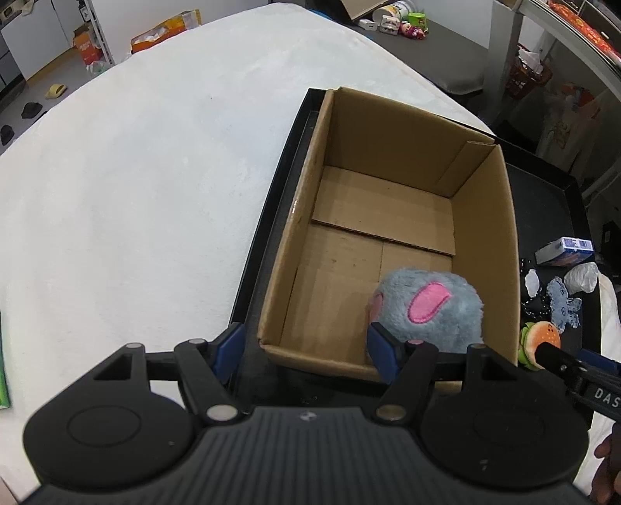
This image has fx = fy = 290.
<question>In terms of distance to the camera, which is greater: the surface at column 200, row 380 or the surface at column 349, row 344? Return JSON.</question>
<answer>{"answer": "surface at column 349, row 344"}</answer>
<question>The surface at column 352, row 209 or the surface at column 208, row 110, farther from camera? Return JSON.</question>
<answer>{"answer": "surface at column 208, row 110"}</answer>
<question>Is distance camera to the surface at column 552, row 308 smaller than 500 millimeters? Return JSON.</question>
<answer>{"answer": true}</answer>
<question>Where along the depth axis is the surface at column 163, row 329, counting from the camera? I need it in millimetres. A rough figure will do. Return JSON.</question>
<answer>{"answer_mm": 218}</answer>
